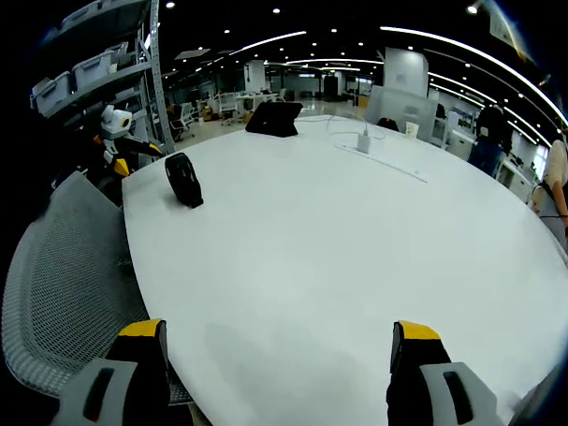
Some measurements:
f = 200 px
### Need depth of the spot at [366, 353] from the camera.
13.3 centimeters

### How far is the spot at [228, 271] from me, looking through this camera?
21.3 centimeters

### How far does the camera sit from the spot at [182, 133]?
342.4 centimeters

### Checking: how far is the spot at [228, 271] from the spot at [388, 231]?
22.6 centimeters

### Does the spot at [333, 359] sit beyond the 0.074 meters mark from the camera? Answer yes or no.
Yes

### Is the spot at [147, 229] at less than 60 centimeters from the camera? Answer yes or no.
Yes

